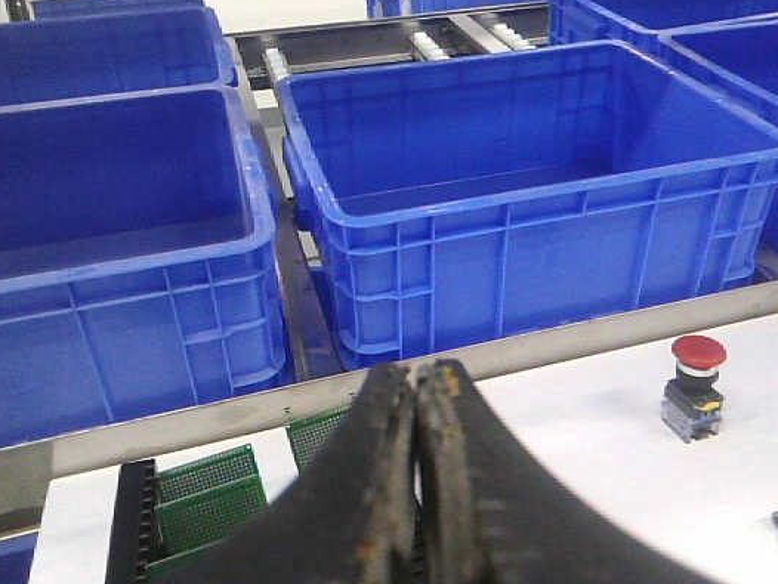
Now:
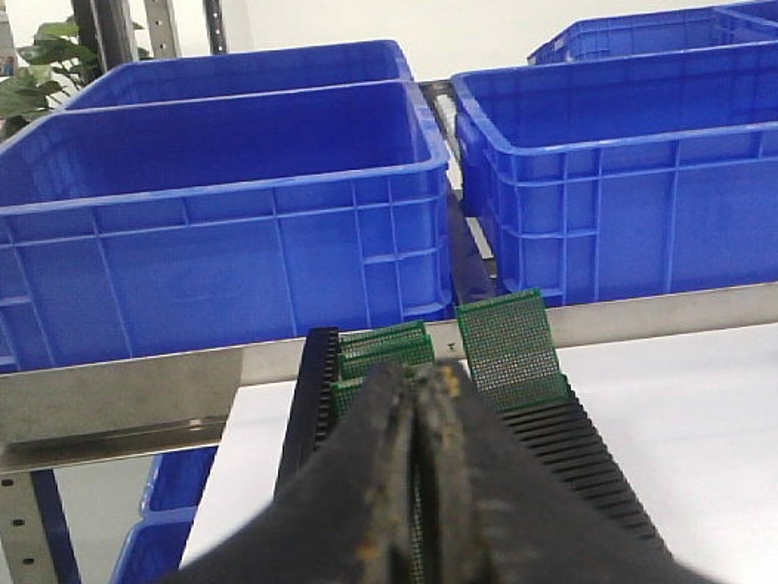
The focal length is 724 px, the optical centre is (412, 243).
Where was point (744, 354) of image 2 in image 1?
[568, 400]
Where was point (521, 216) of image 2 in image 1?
[354, 279]
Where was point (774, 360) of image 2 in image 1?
[594, 406]
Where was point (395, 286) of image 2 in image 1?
[222, 360]
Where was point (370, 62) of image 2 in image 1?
[185, 32]
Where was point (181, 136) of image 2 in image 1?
out of view
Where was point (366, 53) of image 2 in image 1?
[180, 22]
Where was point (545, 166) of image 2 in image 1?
[377, 232]
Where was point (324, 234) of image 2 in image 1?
[136, 318]
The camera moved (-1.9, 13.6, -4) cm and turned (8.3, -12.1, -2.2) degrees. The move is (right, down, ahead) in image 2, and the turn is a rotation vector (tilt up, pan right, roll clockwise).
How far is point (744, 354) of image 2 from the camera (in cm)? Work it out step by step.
In image 1: (568, 400)
Lens distortion: small
Corrected for the turn = (568, 400) rotated by (-8.3, 12.1, 2.2) degrees = (741, 541)
Parallax in y = 541 − 354 = 187 px
Pixels from centre = 541 − 243 = 298 px
Depth = (focal length × move down − pixels from centre × move ahead) / parallax = (724 × 13.6 − 298 × (-4)) / 187 = (9846.4 − (-1192)) / 187 = 11038.4 / 187 = 59.0 cm
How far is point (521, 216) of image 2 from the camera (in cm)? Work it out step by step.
In image 1: (354, 279)
Lens distortion: small
Corrected for the turn = (354, 279) rotated by (-8.3, 12.1, 2.2) degrees = (505, 387)
Parallax in y = 387 − 216 = 171 px
Pixels from centre = 387 − 243 = 144 px
Depth = (focal length × move down − pixels from centre × move ahead) / parallax = (724 × 13.6 − 144 × (-4)) / 171 = (9846.4 − (-576)) / 171 = 10422.4 / 171 = 60.9 cm
